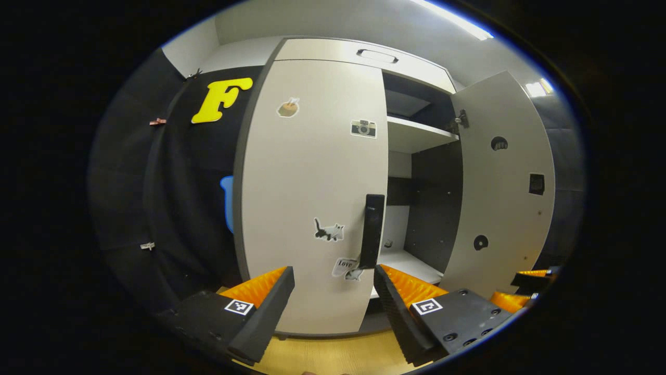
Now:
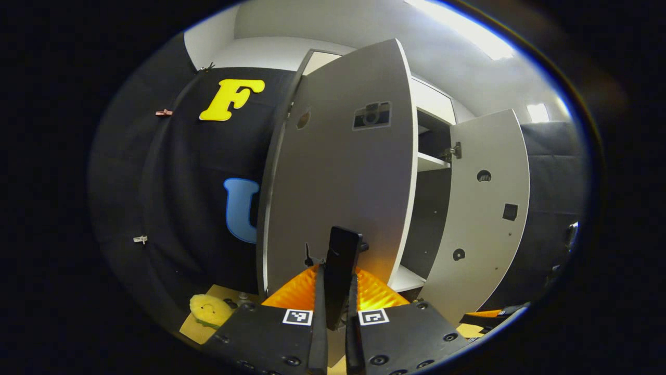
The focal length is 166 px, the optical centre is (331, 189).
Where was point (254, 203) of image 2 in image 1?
hidden
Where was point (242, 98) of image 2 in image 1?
[231, 97]
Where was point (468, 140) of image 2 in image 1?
[472, 107]
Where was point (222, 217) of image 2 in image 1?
[223, 217]
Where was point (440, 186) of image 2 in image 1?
[449, 164]
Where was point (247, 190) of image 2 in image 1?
hidden
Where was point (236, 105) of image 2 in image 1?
[226, 104]
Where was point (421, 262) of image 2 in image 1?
[438, 254]
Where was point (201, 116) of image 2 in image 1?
[193, 120]
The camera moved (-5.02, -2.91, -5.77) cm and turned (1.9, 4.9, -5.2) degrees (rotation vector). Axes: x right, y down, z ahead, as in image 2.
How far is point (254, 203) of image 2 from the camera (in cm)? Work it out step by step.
Match in image 1: hidden, so can't triangulate
Estimated depth: about 65.7 cm
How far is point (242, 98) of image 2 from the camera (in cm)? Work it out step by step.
Match in image 1: (231, 97)
Lens distortion: too large to triangulate
Estimated depth: about 61.9 cm
